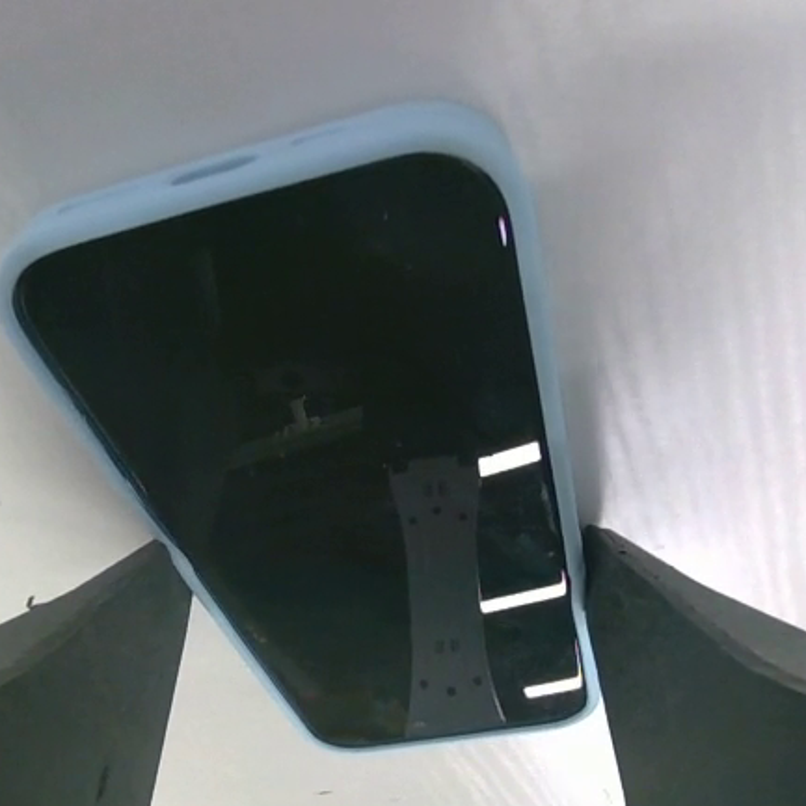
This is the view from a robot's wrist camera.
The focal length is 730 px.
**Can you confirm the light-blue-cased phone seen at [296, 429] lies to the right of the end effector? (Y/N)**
N

